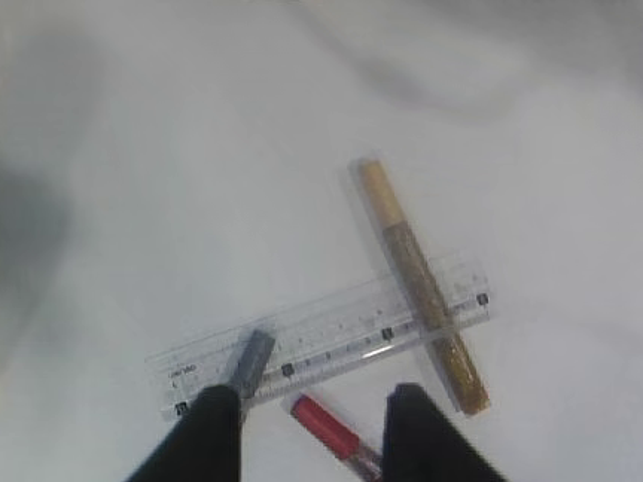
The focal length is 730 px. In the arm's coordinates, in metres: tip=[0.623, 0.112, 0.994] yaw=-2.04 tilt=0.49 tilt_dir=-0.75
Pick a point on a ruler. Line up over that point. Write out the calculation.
Ruler: pixel (322, 338)
Spot straight below the gripper: (234, 358)
Error right in the picture ≈ 0.041 m
Error up in the picture ≈ 0.010 m
Picture right, in the arm's axes = (cos(yaw), sin(yaw)) = (cos(-2.04), sin(-2.04)) = (-0.452, -0.892)
Picture up, in the arm's axes = (-sin(yaw), cos(yaw)) = (0.892, -0.452)
Move = error right × picture right + error up × picture up = 0.041 × (-0.452, -0.892) + 0.010 × (0.892, -0.452) = (-0.010, -0.041) m
New position = tip + move = (0.623, 0.112) + (-0.010, -0.041) = (0.613, 0.071) m
Distance to move = √((-0.010)² + (-0.041)²) = 0.042 m
Already lined up (within 0.02 m)? 0.042 ≥ 0.02, so no
